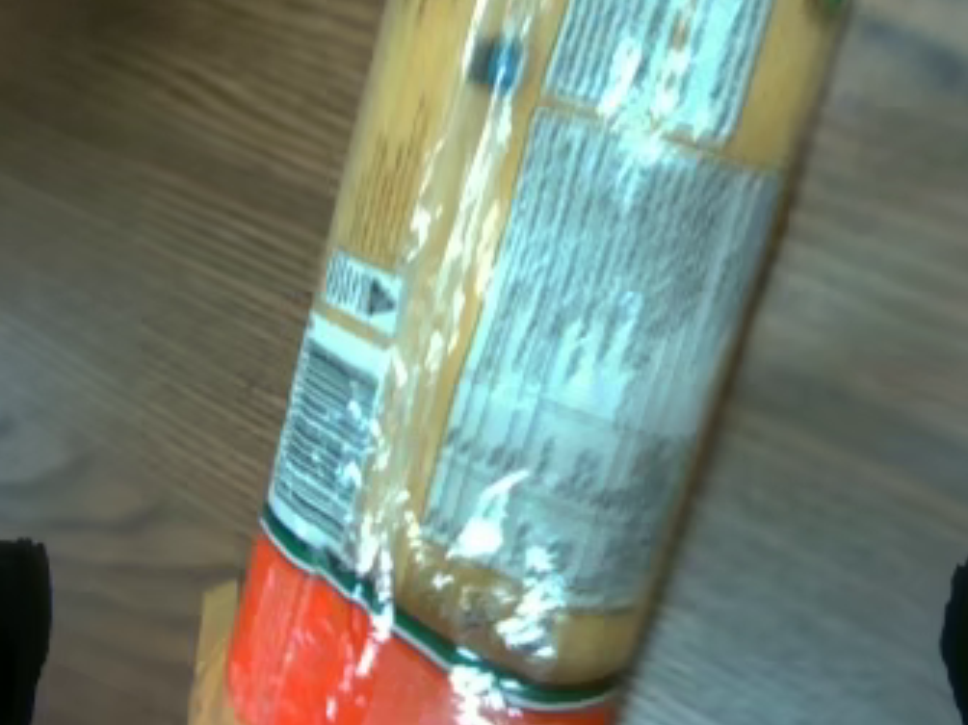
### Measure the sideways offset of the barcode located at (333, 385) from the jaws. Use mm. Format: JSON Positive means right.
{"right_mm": -34}

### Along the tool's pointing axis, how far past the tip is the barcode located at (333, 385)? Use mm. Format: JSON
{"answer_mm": 88}

